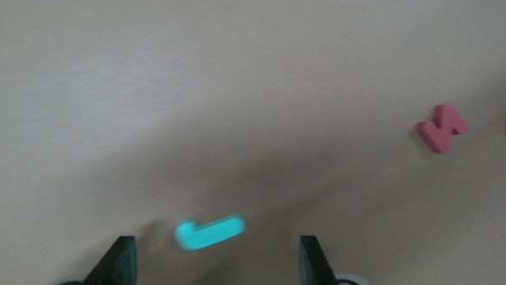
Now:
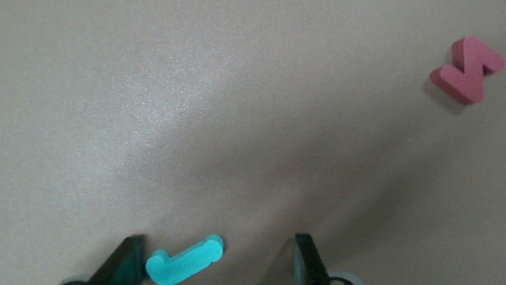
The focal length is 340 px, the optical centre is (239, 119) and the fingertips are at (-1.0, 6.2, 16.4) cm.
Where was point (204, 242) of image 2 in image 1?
[227, 219]
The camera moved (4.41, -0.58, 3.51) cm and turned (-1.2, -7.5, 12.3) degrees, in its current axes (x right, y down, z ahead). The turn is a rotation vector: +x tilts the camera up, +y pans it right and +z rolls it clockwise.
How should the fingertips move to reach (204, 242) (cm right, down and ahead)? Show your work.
Same point in image 1: (227, 219)
Lens distortion: small
With the camera's turn undone = (227, 219) rotated by (1.2, 7.5, -12.3) degrees = (292, 208)
Shift in x = 292 - 204 = 88 px
Pixels from centre = 292 - 239 = 53 px
Depth = (focal length * move right - pixels from centre * move ahead) / shift = (340 * 4.41 - 53 * 3.51) / 88 = (1499.4 - 186.03) / 88 = 1313.37 / 88 = 14.9 cm
Right of the camera = (x - centre x) * depth / focal length = (204 - 239) * 14.9 / 340 = -1.5 cm
Down from the camera = (y - centre y) * depth / focal length = (242 - 119) * 14.9 / 340 = 5.4 cm
Offset = (right, down, depth) - fingertips = (-1.5, 5.4, 14.9) - (-1.0, 6.2, 16.4) = (-0.5, -0.8, -1.5) cm
Between the fingers? yes
